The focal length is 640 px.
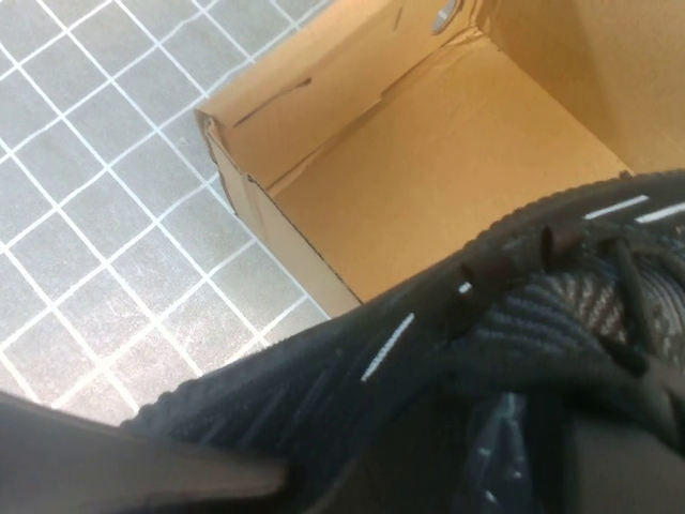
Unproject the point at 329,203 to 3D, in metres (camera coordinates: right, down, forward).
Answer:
(-0.003, -0.038, 0.403)

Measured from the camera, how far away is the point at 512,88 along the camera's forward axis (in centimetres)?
42.1

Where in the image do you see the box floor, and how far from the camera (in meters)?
[429, 162], 0.408 meters

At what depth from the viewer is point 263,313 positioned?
1.261 ft

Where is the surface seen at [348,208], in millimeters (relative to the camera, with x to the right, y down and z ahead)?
(10, -35, 402)

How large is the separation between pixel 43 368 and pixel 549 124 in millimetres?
342

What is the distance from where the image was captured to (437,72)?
42.2 centimetres

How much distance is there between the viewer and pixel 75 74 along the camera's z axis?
0.424 metres

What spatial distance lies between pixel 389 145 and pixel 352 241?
68mm

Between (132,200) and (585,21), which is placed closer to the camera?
(585,21)

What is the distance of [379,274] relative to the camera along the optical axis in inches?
15.40

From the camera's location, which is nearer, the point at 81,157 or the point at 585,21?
the point at 585,21

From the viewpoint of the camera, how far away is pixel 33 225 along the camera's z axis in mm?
396

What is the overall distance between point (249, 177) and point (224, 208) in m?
0.133

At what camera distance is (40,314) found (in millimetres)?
382

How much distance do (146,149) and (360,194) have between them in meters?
0.139

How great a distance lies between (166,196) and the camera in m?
0.402
